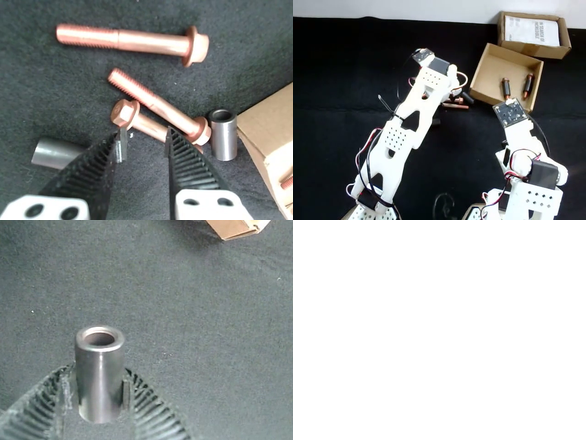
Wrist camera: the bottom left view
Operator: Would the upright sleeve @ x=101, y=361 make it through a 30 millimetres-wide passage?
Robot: Yes.
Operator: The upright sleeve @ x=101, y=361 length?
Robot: 42 millimetres.
